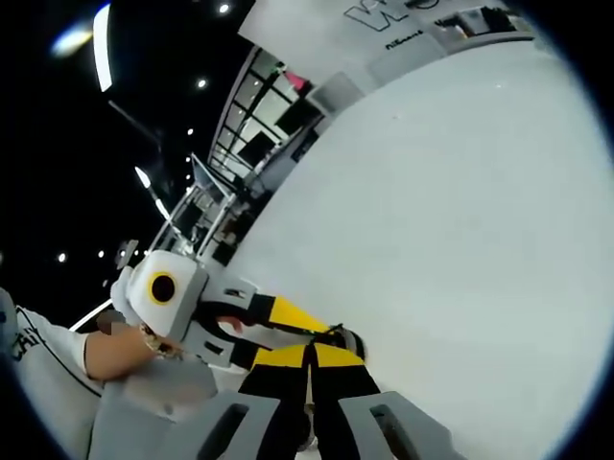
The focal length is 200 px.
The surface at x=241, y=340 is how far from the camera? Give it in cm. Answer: Depth: 13.7 cm.
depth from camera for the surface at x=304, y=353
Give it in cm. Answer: It's roughly 8.9 cm from the lens.
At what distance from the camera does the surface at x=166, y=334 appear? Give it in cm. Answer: I'd estimate 12.0 cm.
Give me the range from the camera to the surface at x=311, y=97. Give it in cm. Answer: Roughly 137.1 cm.
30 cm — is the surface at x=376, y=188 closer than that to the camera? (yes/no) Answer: yes
